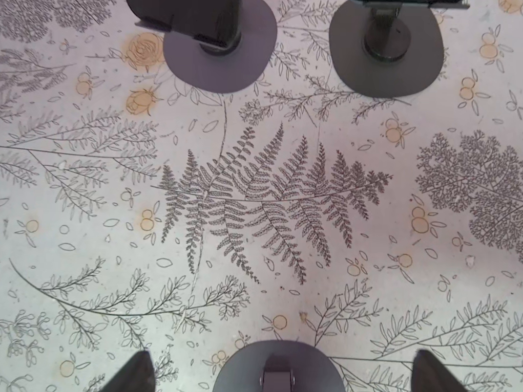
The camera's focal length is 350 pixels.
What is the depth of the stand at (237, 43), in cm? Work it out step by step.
Physical size ≈ 8.4 cm
Opposite edges: (177, 77), (275, 22)
Apparent size = √((275 − 177)² + (77 − 22)²) = 112 px
Distance from the camera = focal length × physical size / apparent size = 350 × 8.4 / 112 = 26.2 cm
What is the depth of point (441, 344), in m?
0.212
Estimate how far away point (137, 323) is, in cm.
21.9
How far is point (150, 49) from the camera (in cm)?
26.1
